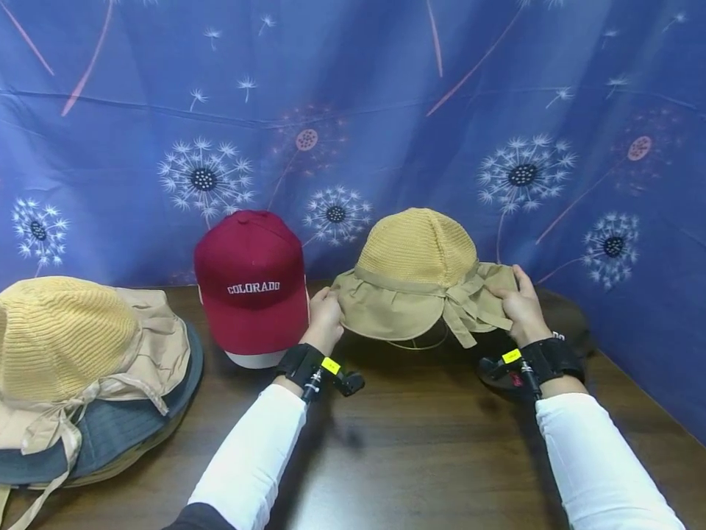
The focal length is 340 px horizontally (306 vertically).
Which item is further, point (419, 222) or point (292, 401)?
point (419, 222)

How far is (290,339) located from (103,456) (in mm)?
280

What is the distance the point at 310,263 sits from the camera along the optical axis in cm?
81.1

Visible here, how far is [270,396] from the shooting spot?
385 millimetres

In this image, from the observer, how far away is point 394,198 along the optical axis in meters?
0.732

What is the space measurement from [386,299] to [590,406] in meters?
0.261

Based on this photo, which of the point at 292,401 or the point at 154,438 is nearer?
the point at 292,401

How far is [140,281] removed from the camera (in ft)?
2.386

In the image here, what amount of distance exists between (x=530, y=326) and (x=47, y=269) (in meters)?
0.826

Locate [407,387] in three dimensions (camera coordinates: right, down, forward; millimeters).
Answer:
(87, 220, 570)

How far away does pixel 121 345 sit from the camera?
0.432m

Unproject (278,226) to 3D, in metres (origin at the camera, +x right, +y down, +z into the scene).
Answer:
(-0.118, -0.067, 0.530)

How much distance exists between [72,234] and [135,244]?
4.90 inches

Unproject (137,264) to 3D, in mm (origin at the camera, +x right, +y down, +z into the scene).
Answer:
(-484, 0, 709)

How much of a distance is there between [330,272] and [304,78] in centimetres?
45.3

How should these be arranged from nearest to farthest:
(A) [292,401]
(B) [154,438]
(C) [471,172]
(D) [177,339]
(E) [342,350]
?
(A) [292,401] → (B) [154,438] → (D) [177,339] → (E) [342,350] → (C) [471,172]

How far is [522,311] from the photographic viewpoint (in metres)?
0.544

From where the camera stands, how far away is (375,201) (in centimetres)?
72.5

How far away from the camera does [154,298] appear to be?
1.905 ft

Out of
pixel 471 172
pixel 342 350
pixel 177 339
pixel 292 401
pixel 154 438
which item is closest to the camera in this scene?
pixel 292 401

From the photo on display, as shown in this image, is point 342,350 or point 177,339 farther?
point 342,350

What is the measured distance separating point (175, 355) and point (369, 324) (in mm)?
318

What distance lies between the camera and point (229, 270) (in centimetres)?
47.3
